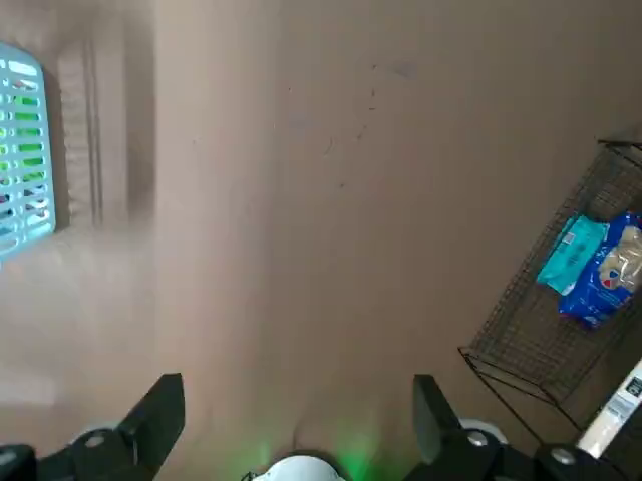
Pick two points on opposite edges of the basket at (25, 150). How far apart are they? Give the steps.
Real span ~ 24.6 cm
Edge pixels: (30, 53), (30, 243)
Apparent span = 243 - 53 = 190 px
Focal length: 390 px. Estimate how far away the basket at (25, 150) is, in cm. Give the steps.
Depth = focal length * real span / apparent span = 390 * 24.6 / 190 = 50.5 cm
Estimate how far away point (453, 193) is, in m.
0.592
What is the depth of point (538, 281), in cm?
61.0
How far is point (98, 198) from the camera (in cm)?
57.4
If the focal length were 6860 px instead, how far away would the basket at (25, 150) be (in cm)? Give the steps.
Depth = focal length * real span / apparent span = 6860 * 24.6 / 190 = 888.2 cm
